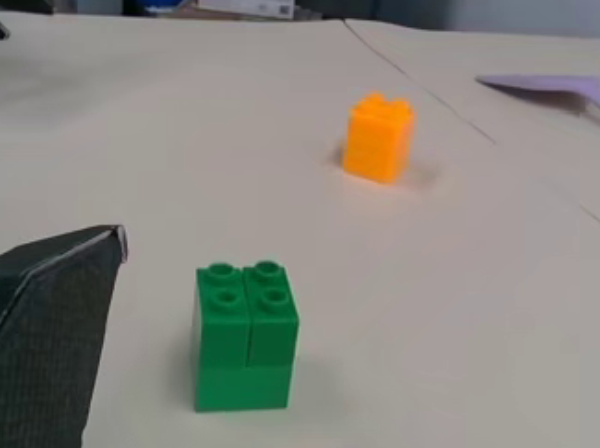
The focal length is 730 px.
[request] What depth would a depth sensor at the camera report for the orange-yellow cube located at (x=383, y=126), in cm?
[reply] 41 cm
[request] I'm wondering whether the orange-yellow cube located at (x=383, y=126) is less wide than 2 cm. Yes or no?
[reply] No
